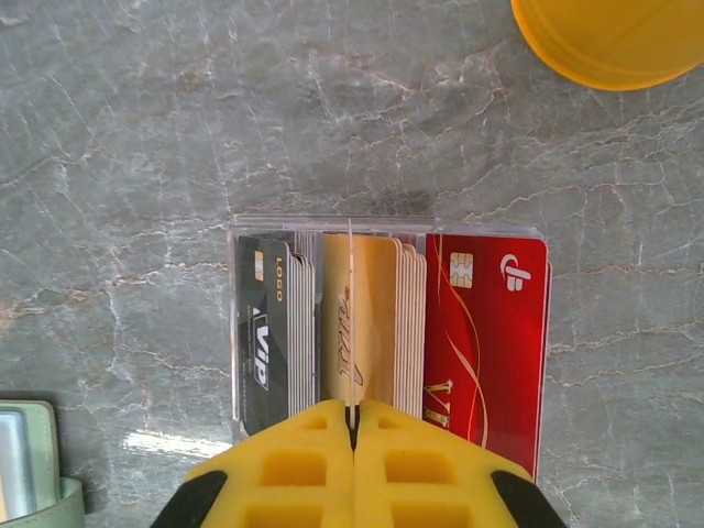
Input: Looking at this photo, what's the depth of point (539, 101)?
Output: ~0.177 meters
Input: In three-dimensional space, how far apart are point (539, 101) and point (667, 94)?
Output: ~0.050 meters
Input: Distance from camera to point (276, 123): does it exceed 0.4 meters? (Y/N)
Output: N
